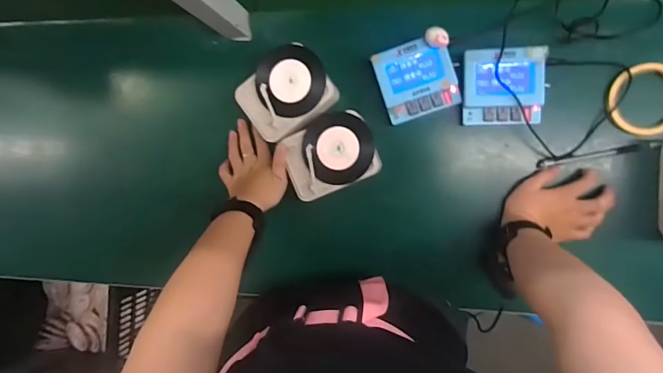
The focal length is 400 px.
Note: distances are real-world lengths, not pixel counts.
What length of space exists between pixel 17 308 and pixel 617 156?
5.462ft

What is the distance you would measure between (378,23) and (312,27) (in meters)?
0.109

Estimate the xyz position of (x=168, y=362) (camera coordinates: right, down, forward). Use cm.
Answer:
(-12.5, 13.6, 32.4)

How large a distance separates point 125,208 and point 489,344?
0.696 m

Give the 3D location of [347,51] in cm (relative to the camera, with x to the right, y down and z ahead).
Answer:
(2.9, -22.8, 66.5)

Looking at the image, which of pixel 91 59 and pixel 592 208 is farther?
pixel 91 59

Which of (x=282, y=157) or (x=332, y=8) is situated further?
(x=332, y=8)

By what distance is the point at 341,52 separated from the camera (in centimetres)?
66.7

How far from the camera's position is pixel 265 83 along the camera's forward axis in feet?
1.870

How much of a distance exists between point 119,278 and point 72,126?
30.3 cm

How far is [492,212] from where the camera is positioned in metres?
0.567

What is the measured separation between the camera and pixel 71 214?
735 mm

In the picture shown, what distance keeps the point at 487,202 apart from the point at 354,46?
33.4 cm

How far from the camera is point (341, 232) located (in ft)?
2.209

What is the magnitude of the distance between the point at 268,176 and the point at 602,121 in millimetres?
472

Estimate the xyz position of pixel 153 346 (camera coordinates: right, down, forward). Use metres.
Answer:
(-0.140, 0.127, 0.332)

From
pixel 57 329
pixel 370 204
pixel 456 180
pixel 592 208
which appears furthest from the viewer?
pixel 57 329

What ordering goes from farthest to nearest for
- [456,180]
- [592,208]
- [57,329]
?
[57,329]
[456,180]
[592,208]

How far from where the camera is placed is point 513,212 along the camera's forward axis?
528 millimetres

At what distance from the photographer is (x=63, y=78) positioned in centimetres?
72.9

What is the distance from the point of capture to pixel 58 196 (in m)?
0.718

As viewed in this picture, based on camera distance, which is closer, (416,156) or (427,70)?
(427,70)

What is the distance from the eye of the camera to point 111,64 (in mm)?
733
